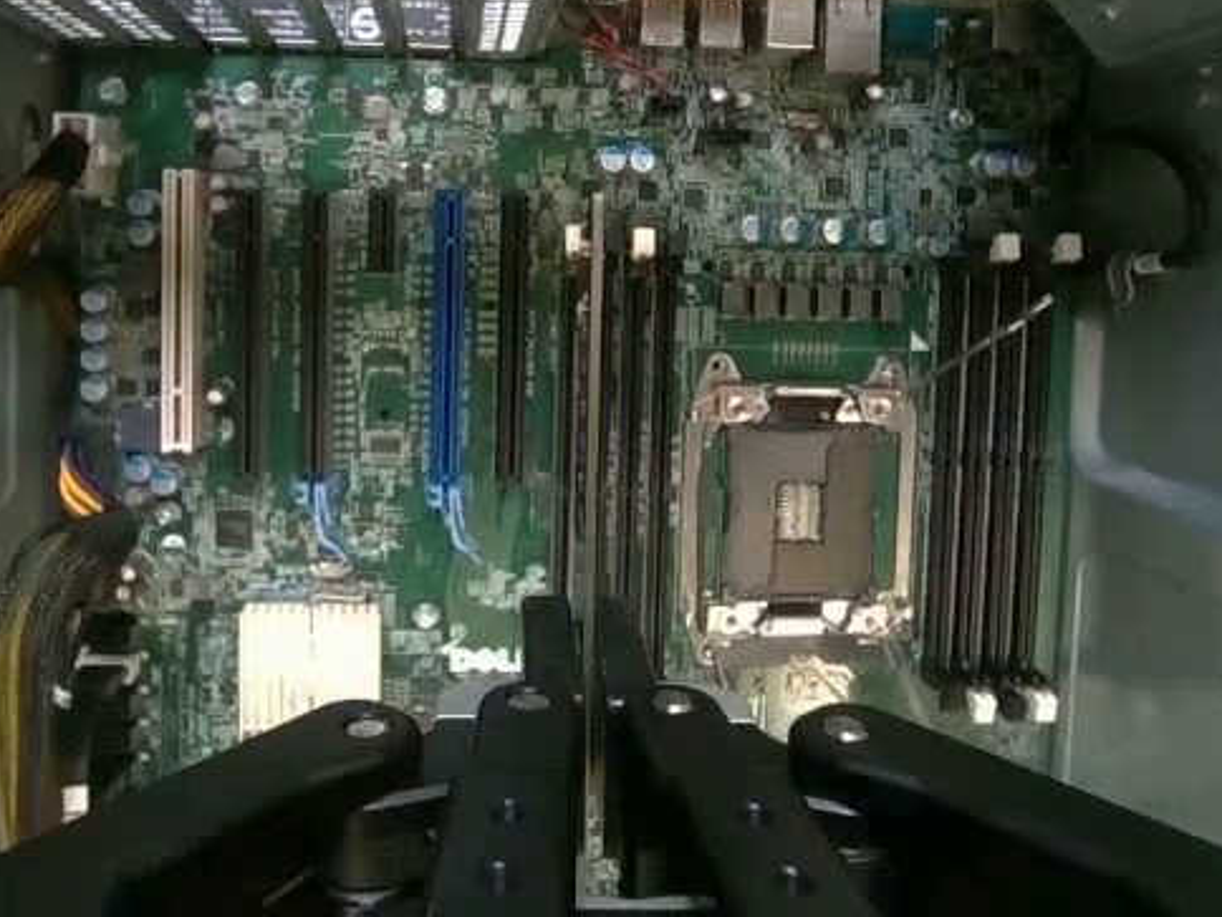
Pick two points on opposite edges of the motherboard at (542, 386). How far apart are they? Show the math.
Real size ≈ 31.2 cm
Endpoints: (76, 395), (1056, 378)
Size in the image = √((1056 − 76)² + (395 − 378)²) = 980 px
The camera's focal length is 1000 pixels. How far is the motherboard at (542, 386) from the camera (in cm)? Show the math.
Depth = focal length × real size ÷ size in the image = 1000 × 31.2 ÷ 980 = 31.8 cm
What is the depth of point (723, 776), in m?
0.090
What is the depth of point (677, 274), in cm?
30.7
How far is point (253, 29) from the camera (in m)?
0.284
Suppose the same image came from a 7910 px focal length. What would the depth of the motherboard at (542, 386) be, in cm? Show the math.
Depth = focal length × real size ÷ size in the image = 7910 × 31.2 ÷ 980 = 251.8 cm
